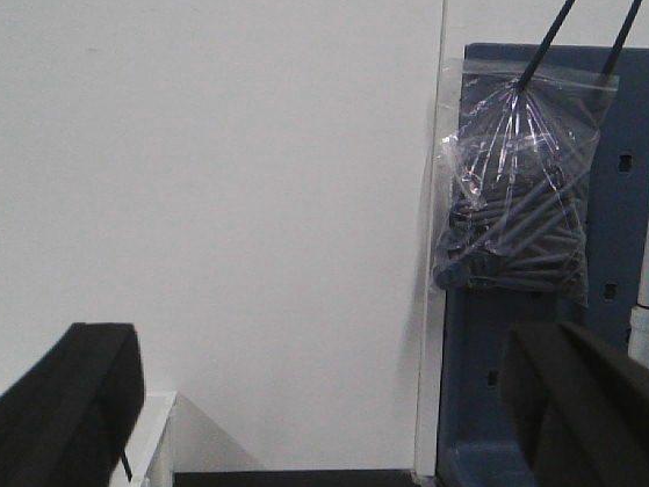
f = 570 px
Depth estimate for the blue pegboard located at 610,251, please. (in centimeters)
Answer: 71cm.
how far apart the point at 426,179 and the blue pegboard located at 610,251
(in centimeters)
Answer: 24cm.
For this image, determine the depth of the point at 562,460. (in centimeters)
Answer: 9cm.
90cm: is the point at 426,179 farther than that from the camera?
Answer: No.
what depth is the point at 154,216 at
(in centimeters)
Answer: 69cm.
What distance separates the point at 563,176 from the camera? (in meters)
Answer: 0.65m.
